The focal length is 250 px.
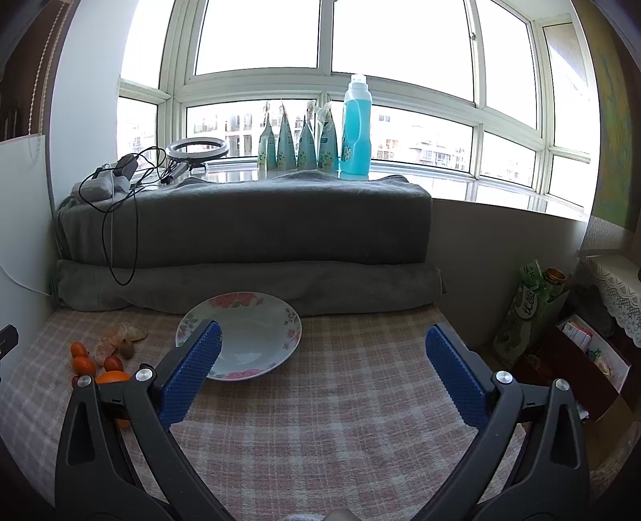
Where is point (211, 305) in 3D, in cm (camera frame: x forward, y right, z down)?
(36.0, -17.6, 8.4)

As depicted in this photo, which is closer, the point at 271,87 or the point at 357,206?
the point at 357,206

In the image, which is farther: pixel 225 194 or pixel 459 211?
pixel 459 211

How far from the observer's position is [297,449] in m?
0.19

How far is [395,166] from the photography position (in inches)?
42.15

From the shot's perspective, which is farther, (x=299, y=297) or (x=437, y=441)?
(x=299, y=297)

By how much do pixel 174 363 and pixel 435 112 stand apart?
4.508 feet

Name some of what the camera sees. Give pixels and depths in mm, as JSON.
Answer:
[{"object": "glossy glazed plate", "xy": [256, 340], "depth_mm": 328}]

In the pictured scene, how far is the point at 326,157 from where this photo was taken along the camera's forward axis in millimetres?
714

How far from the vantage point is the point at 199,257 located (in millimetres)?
390

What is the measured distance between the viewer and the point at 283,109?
644 mm

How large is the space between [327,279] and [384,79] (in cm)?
108.0

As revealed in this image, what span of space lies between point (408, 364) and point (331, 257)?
0.698 ft

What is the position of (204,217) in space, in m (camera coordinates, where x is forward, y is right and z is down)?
(0.366, -0.190, -0.059)

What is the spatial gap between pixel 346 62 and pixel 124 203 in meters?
1.10

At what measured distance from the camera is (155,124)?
0.82 metres

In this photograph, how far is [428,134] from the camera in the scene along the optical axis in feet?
3.63

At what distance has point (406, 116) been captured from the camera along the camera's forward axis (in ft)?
3.48
